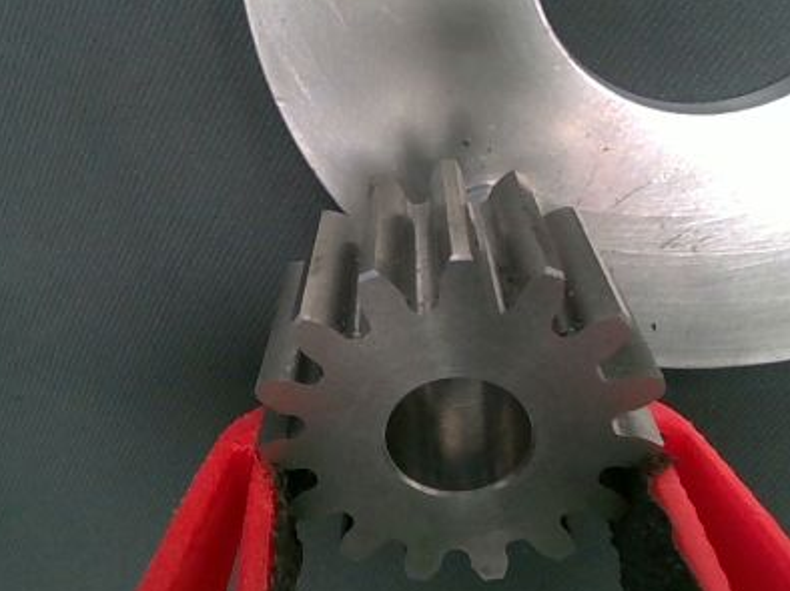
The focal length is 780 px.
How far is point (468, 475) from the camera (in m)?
0.083
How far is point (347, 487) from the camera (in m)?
0.082
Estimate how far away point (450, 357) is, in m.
0.075
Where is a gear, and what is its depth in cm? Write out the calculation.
Position in the image: (462, 373)
Edges: (283, 468), (614, 293)
Apparent size = √((614 - 283)² + (468 - 293)²) = 374 px
Real size ≈ 3.8 cm
Depth = focal length · real size / apparent size = 780 · 3.8 / 374 = 7.9 cm
